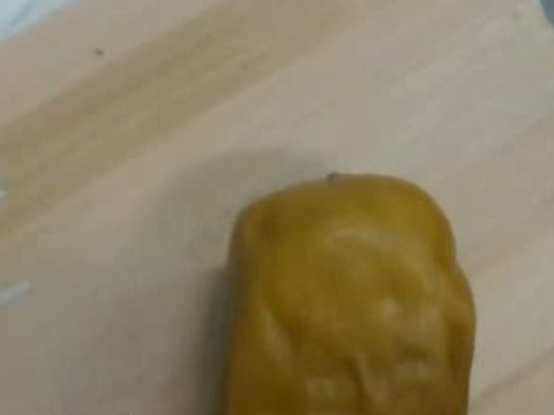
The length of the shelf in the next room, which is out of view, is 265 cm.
<question>Checking: how far is the spot at pixel (163, 172) from my camera right now? Report lengths in millimeters. A rough figure will do. Return JSON.</question>
<answer>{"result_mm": 291}</answer>
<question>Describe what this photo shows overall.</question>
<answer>A smooth, lumpy, yellow-brown object with rounded corners rests on a pale wooden surface. It casts a soft shadow to its left, and a few small whitish bits show at the left edge. The picture is slightly blurry and seen from close up.</answer>
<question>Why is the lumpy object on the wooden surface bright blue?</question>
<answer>It isn't blue; the lumpy object is a yellow-brown colour.</answer>
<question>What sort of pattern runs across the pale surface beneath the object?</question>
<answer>Diagonal wood grain streaks</answer>
<question>If you stretched a string from the spot at pixel (246, 156) straight to the point at pixel (347, 386), how long would it be? Report lengths in millimeters. A rough figure will do. Return JSON.</question>
<answer>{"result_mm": 83}</answer>
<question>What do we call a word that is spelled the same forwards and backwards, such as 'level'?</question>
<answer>A word that reads the same in both directions is called a palindrome.</answer>
<question>which is nearer, the spot at pixel (214, 371) or the point at pixel (347, 386)
Return JSON.</question>
<answer>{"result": "point at pixel (347, 386)"}</answer>
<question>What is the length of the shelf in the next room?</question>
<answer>265 cm</answer>
